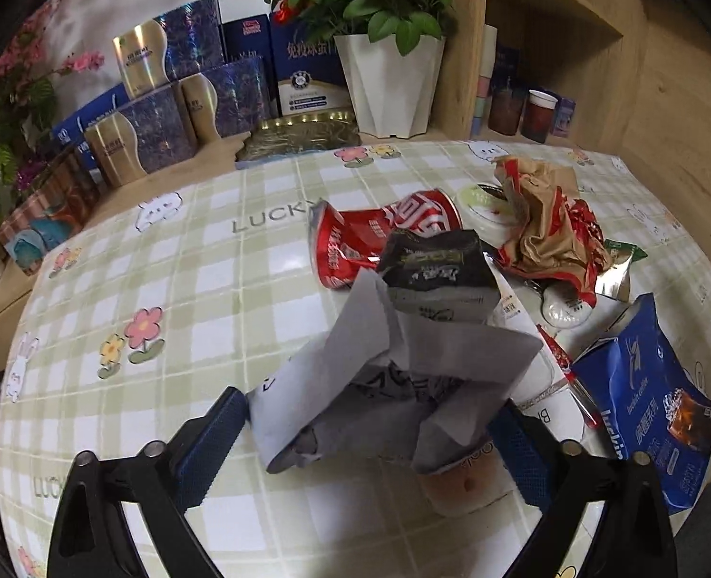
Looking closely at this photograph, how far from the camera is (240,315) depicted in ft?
0.65

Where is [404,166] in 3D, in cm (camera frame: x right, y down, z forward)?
(5.7, -14.6, 32.6)

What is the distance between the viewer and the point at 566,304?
187 millimetres

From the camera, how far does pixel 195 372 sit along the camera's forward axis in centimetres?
17.0

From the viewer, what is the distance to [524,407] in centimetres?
13.9

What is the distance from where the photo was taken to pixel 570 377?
14.6cm

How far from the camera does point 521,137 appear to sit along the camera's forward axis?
50.4cm

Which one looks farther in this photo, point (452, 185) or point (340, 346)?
point (452, 185)

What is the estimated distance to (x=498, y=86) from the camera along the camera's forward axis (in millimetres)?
589

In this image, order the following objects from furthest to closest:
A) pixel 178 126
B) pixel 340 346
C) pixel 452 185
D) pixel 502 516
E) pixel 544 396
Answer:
pixel 178 126, pixel 452 185, pixel 544 396, pixel 502 516, pixel 340 346

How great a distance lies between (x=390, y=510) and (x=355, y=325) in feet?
0.36

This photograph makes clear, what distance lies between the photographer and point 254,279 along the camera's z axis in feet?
0.72

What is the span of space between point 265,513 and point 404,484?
76 mm

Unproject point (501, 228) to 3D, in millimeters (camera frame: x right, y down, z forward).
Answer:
(126, -54, 228)

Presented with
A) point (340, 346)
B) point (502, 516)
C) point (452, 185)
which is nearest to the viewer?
point (340, 346)

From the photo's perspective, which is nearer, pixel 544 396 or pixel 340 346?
pixel 340 346

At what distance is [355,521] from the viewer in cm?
11.5

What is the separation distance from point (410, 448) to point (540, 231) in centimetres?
15.2

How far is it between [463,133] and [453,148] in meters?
0.10

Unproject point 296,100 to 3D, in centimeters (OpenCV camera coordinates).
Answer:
(-13.3, -41.9, 54.4)

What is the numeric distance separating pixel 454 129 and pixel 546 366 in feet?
1.43

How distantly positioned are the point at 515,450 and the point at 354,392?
0.183ft

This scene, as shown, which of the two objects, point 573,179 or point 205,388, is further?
point 573,179
